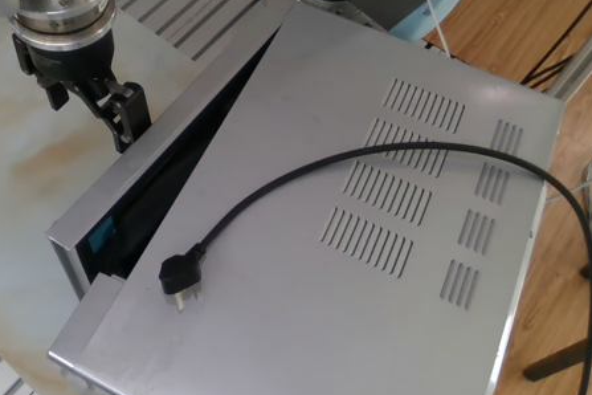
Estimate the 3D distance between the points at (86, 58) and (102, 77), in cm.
3.3
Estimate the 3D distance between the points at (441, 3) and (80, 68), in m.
0.563
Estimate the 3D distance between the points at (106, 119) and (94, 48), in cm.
8.9
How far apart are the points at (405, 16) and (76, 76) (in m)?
0.540
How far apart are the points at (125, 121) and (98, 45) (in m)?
0.076
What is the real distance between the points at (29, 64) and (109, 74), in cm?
10.5
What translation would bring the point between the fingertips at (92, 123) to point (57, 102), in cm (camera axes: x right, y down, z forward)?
-3.7, -2.3, 0.3
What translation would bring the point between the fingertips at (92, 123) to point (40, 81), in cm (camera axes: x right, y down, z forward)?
-4.7, -4.0, -3.0
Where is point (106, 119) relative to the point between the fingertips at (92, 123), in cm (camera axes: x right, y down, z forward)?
2.6, 0.2, -6.4
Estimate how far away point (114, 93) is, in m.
0.551
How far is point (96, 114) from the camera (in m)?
0.579
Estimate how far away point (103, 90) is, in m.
0.552
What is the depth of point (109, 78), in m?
0.554
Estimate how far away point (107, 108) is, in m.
0.578
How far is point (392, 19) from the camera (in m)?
0.886
